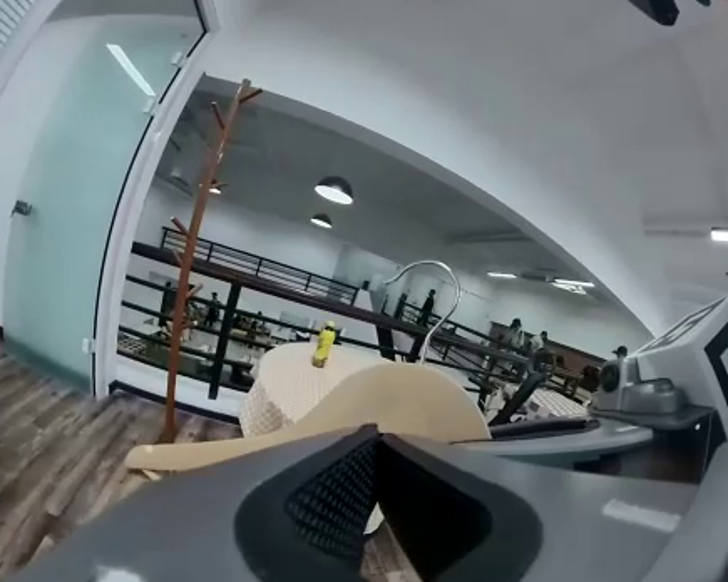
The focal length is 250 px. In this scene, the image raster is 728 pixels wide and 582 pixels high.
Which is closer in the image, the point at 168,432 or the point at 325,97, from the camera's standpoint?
the point at 168,432

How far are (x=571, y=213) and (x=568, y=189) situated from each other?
0.840 ft

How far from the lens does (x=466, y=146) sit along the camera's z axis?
183.0 centimetres

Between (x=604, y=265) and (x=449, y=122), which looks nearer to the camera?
(x=449, y=122)

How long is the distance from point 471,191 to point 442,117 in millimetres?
646

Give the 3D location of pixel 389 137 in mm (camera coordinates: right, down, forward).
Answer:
(169, -1091, 1658)

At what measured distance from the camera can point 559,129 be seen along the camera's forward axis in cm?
191.0

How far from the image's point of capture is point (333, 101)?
1.54 metres

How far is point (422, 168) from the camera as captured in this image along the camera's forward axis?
1920 millimetres

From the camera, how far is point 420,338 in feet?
6.43

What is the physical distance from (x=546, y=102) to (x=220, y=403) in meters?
3.81

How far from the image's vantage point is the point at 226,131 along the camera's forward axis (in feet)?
2.53

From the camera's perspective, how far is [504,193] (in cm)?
195.4

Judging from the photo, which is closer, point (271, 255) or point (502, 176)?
point (502, 176)

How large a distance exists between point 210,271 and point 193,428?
40.62 inches

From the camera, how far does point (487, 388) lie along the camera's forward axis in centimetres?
186.3

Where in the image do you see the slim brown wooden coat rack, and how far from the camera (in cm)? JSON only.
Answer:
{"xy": [179, 321], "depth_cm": 82.0}

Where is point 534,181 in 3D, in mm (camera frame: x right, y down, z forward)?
(1610, -1076, 2044)
